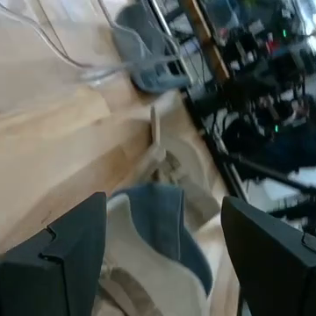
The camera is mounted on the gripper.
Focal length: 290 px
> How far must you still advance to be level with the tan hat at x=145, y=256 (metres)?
0.164 m.
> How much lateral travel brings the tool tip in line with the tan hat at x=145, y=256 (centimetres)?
Left 1.5 cm.
